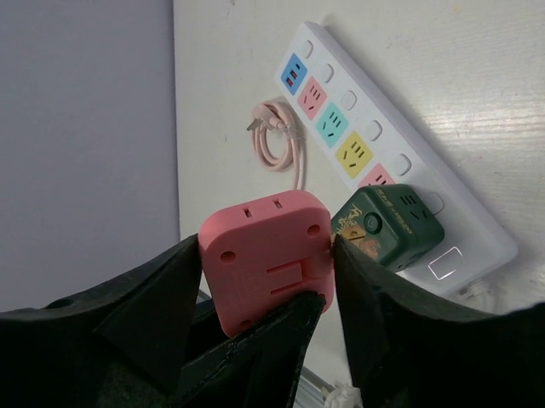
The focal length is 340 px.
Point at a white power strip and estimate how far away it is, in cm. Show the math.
Pixel: (371, 144)
Edges: (351, 190), (416, 133)
Size in pixels = √((416 − 351)² + (190 − 133)²) = 86 px
Real size ≈ 7.7 cm
Depth = focal length × real size ÷ size in pixels = 340 × 7.7 ÷ 86 = 30.4 cm
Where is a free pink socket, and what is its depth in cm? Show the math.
Pixel: (264, 246)
Edges: (206, 278), (329, 244)
Size in pixels = √((329 − 206)² + (278 − 244)²) = 128 px
Real size ≈ 5.2 cm
Depth = focal length × real size ÷ size in pixels = 340 × 5.2 ÷ 128 = 13.8 cm
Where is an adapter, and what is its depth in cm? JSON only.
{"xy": [385, 220], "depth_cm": 22.7}
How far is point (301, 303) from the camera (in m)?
0.148
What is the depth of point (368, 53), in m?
0.329
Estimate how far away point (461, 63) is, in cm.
26.1
